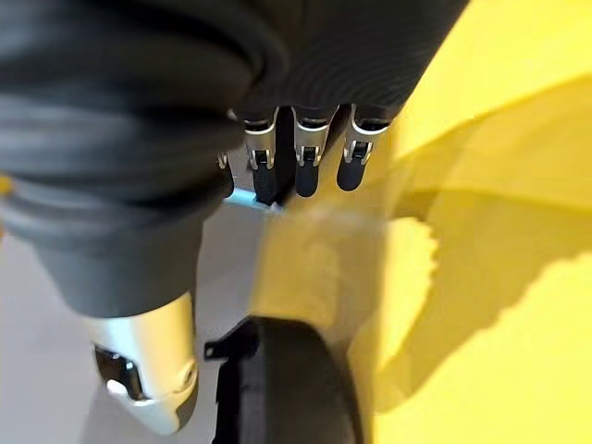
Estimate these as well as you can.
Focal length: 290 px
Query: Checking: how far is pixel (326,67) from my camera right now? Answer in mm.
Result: 73 millimeters
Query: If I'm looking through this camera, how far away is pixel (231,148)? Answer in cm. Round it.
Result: 6 centimeters
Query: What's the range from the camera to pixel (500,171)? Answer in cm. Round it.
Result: 15 centimeters
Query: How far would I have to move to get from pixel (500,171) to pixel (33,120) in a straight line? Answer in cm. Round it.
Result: 18 centimeters
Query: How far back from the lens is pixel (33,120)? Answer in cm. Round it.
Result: 4 centimeters
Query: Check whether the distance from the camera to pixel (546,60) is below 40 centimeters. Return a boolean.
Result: True
